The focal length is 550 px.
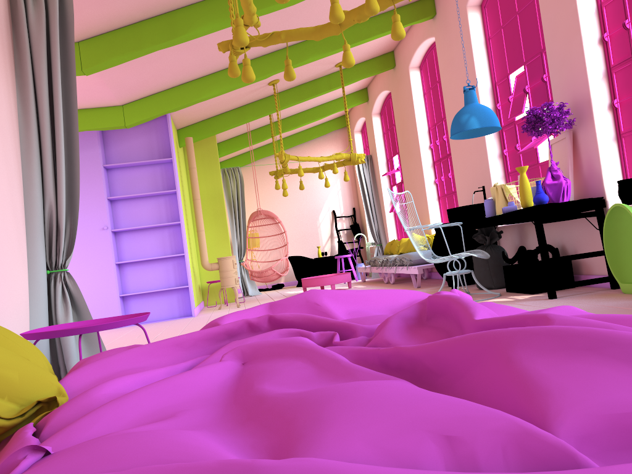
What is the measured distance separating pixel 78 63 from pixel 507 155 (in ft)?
16.3

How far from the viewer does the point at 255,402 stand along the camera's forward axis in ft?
3.25

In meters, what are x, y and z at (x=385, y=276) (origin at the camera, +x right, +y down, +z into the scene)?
(1.19, 0.57, 9.37)

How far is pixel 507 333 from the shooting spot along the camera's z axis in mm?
925

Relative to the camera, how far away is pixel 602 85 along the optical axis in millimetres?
4884

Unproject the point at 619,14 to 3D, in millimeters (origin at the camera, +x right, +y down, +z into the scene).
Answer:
(2600, -1961, 4691)

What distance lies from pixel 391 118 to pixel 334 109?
1.32 meters

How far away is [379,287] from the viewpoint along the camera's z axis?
8.94 m

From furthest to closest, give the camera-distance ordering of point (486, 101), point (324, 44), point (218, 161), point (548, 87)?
point (218, 161) → point (324, 44) → point (486, 101) → point (548, 87)

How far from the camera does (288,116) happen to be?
38.0ft

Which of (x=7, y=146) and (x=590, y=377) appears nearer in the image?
(x=590, y=377)

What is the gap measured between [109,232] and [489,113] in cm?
535

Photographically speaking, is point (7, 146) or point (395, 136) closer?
point (7, 146)

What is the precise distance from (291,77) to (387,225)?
758 centimetres

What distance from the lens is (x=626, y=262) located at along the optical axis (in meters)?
4.52

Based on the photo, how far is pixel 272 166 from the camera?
44.9 feet

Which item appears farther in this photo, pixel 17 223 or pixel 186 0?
pixel 186 0

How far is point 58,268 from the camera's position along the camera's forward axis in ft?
11.2

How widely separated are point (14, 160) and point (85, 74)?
2.34 metres

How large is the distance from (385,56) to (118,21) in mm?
5796

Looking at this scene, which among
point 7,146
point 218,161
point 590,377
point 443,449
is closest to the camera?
point 443,449

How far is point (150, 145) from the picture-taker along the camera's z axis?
8198 mm

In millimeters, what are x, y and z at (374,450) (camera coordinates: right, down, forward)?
(72, 257, 679)
